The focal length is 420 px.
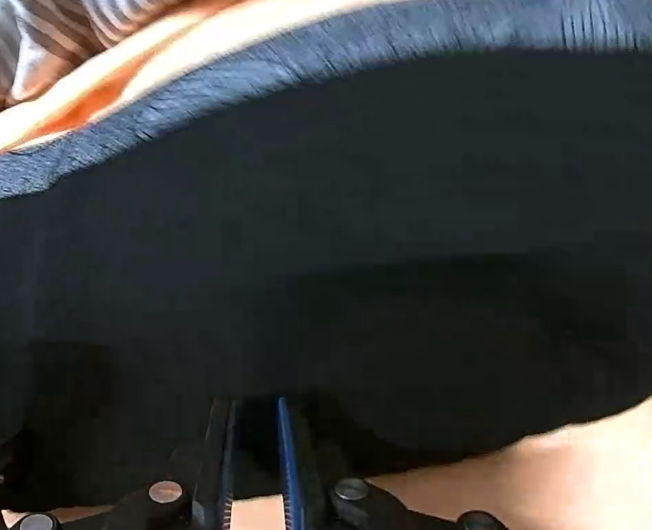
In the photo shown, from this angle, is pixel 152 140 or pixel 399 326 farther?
pixel 152 140

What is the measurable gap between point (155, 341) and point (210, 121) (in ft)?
0.308

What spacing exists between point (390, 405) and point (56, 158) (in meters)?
0.206

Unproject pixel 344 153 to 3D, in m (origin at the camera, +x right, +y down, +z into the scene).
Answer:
(0.007, -0.040, 0.148)

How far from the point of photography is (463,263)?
128mm

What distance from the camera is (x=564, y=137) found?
127 millimetres

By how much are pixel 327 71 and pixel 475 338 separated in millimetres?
112

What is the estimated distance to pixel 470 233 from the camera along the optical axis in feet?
0.423

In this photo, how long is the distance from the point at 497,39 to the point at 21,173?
25.2 cm

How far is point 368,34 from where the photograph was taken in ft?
0.486

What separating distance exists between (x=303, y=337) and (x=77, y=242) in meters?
0.118

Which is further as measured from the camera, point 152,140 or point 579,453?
point 152,140

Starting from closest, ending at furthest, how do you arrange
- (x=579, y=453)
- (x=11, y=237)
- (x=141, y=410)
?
(x=579, y=453)
(x=141, y=410)
(x=11, y=237)

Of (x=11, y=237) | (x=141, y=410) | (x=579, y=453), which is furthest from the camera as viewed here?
(x=11, y=237)

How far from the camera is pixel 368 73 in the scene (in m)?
0.151

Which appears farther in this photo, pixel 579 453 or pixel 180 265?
pixel 180 265

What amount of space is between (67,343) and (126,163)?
0.088m

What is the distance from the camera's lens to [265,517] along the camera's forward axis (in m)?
0.131

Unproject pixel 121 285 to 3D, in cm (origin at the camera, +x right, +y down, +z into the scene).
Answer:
(-8.4, 0.7, 16.0)

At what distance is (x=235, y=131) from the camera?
16.3 centimetres

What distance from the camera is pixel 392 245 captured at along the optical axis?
5.40 inches

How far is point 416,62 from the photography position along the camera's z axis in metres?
0.146

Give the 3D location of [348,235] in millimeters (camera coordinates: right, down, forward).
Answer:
(8, -10, 142)
